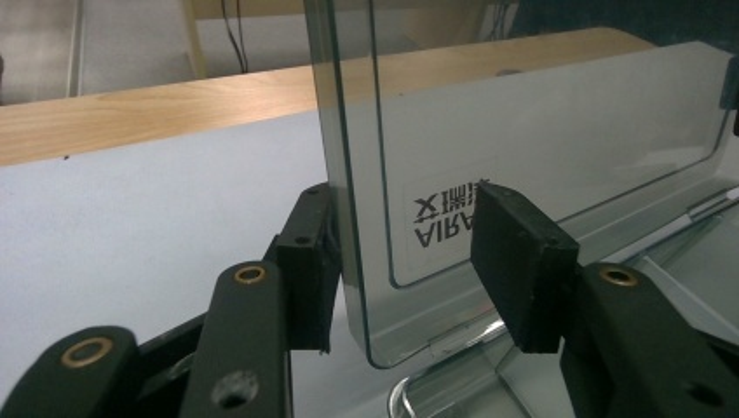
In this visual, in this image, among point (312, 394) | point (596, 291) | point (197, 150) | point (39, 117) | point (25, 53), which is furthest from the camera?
point (25, 53)

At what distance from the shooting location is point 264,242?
0.548 feet

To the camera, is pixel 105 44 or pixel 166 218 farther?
pixel 105 44

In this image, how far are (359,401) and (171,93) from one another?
261 mm

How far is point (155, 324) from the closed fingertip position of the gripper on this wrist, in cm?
9.9

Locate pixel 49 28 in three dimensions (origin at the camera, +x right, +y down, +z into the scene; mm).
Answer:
(-1577, -891, 1852)

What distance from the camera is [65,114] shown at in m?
0.250

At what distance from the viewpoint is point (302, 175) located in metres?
0.200

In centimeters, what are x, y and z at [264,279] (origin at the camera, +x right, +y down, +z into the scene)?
(-1.9, 1.3, 6.9)

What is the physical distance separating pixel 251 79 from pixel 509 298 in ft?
0.947

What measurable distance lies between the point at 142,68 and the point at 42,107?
1704mm

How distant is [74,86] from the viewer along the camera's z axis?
1523mm

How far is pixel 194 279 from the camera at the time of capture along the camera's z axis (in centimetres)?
15.1

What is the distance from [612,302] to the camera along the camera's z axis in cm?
6.1

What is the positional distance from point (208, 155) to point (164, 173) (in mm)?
24

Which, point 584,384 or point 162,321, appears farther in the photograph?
point 162,321

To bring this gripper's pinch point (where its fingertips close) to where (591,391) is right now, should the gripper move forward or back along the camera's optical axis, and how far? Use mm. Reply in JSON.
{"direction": "back", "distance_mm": 48}

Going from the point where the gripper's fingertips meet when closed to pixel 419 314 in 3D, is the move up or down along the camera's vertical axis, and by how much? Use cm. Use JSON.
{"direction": "down", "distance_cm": 2.8}

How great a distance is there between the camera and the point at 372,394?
127mm

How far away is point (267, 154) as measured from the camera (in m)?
0.209

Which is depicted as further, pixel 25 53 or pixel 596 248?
pixel 25 53

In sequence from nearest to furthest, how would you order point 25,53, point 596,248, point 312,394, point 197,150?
point 312,394, point 596,248, point 197,150, point 25,53

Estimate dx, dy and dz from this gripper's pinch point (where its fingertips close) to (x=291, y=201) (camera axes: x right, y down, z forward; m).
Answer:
(-0.048, -0.006, 0.075)

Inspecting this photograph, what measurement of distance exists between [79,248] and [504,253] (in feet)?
0.547

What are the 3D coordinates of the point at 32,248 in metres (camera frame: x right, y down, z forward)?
(-0.138, 0.016, 0.153)

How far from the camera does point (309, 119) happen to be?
0.777ft

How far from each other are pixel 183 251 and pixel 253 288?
109 mm
